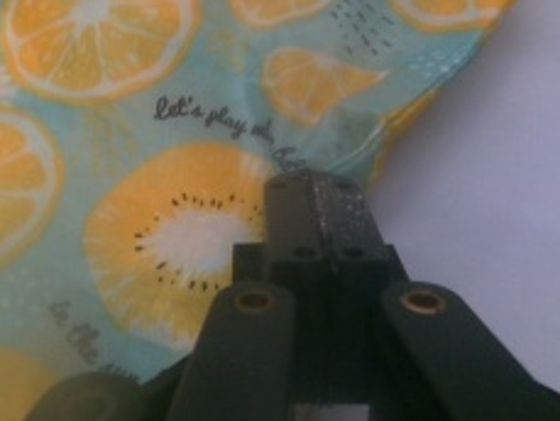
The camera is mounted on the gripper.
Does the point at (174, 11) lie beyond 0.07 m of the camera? Yes
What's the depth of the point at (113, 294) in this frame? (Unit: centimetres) 9.0 cm
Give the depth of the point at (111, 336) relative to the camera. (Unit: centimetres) 8.9 cm
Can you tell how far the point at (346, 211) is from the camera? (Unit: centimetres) 8.9 cm
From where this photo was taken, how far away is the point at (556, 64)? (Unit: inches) 5.4 in
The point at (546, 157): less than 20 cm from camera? Yes
